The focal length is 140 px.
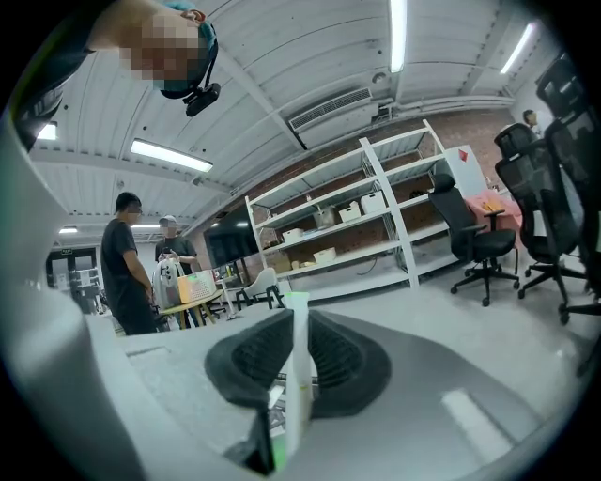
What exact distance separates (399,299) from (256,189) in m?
3.229

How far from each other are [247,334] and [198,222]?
15.953 ft

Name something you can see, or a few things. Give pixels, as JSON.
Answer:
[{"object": "thin white straw", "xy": [298, 377]}]

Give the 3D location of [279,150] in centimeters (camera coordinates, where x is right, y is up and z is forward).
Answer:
(-44.2, 180.1, 257.2)

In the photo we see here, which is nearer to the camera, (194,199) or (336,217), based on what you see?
(336,217)

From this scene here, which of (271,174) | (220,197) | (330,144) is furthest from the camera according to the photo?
(220,197)

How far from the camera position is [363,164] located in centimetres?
205.2

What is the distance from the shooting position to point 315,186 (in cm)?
243.1

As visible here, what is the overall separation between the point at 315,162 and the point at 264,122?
45.28 inches

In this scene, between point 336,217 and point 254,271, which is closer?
point 336,217

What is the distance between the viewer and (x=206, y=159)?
2055 mm

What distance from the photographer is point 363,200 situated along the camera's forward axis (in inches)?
63.13

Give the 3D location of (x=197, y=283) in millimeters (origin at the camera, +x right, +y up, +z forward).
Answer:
(-841, -355, 972)

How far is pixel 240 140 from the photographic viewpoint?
6.491ft

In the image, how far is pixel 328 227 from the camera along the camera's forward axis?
1.812 meters

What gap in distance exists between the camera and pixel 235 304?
305.8cm

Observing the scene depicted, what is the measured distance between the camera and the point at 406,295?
4.400ft

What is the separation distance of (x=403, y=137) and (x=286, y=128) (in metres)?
1.681
